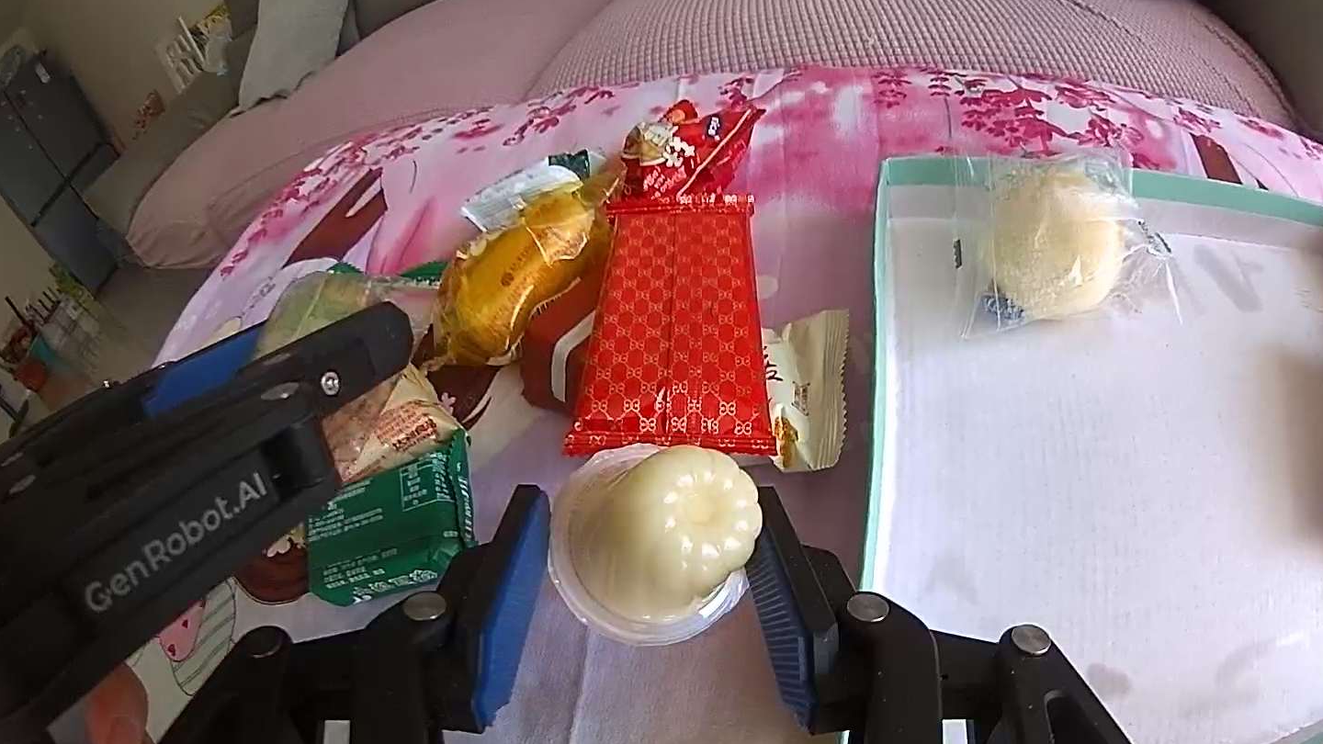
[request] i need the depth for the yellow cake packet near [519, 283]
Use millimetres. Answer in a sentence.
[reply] Along the camera's viewing axis, the yellow cake packet near [519, 283] is 218mm out.
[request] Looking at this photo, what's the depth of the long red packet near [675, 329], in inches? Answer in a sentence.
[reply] The camera sees the long red packet near [675, 329] at a depth of 7.1in.
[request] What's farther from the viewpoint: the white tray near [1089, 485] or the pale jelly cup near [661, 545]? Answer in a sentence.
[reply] Of the white tray near [1089, 485] and the pale jelly cup near [661, 545], the one farther from the camera is the white tray.
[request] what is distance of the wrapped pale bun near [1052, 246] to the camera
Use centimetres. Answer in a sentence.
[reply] The camera is separated from the wrapped pale bun near [1052, 246] by 14.6cm.
